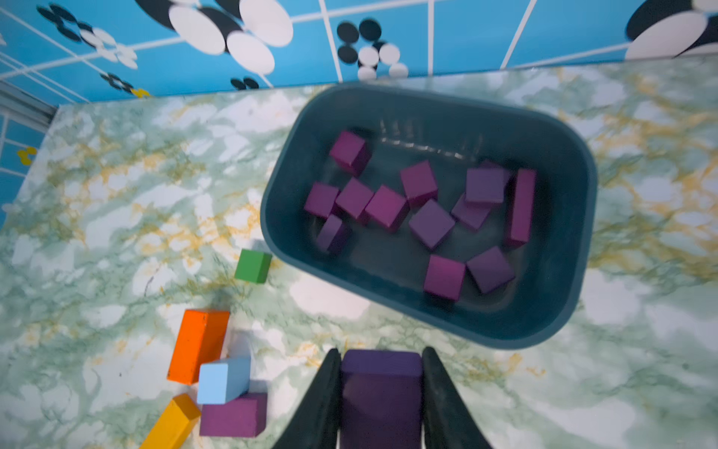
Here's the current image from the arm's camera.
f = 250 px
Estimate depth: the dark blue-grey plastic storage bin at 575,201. 7.1 inches
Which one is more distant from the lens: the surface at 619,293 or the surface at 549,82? The surface at 549,82
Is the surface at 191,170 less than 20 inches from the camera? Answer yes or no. Yes
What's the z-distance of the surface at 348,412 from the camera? 3.2 inches
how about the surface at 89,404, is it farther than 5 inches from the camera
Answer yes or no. Yes
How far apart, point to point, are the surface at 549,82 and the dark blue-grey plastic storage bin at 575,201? 6.3 inches
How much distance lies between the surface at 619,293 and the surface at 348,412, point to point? 9.6 inches
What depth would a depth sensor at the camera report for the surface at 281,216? 9.1 inches
